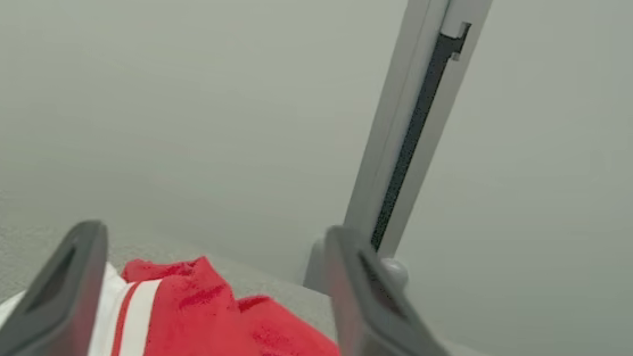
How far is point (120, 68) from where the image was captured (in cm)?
63.2

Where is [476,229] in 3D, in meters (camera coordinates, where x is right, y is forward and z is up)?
(0.159, 0.598, -0.053)

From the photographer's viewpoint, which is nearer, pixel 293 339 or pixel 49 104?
pixel 293 339

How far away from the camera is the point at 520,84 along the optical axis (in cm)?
53.4

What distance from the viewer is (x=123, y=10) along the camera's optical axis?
60.2 centimetres

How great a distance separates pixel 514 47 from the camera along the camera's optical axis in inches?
20.60

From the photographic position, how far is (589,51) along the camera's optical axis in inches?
20.11

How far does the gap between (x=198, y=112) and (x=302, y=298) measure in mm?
318

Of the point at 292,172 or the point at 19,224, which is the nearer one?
the point at 19,224

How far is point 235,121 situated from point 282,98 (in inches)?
2.47

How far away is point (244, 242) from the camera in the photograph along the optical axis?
0.681 metres

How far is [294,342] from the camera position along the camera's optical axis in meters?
0.249

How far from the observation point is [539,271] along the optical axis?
1.959 feet

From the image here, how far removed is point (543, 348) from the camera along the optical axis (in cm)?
62.9

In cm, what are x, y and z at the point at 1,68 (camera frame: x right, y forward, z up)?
(-40.8, 67.7, 14.5)

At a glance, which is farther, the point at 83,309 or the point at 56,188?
the point at 56,188

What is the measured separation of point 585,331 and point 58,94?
656 mm

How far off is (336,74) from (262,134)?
0.106 metres

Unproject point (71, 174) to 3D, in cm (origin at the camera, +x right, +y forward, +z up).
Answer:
(-33.2, 71.6, 0.6)

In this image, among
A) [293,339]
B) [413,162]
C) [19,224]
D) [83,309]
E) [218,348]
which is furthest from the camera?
[413,162]

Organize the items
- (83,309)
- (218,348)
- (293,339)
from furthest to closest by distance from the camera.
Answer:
(293,339) > (218,348) > (83,309)

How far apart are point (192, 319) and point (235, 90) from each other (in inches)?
16.65

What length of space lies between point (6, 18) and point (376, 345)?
722mm
